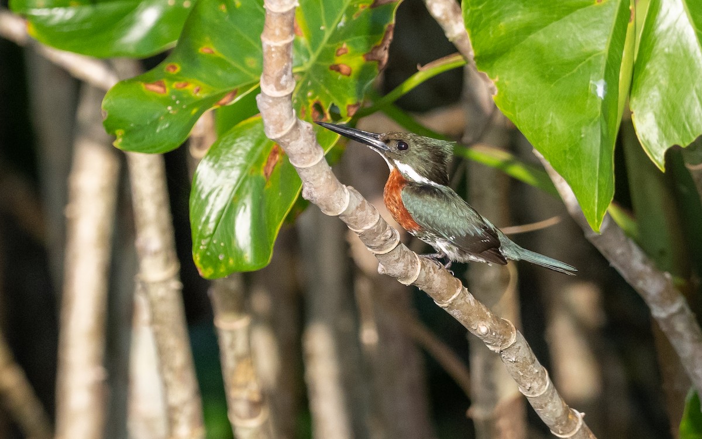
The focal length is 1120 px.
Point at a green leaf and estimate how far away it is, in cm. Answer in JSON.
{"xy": [242, 199], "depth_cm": 68.8}
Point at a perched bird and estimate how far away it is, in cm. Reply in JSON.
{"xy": [439, 202], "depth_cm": 71.3}
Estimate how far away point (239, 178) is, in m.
0.688
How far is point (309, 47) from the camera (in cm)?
69.7
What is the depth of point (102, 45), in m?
0.757
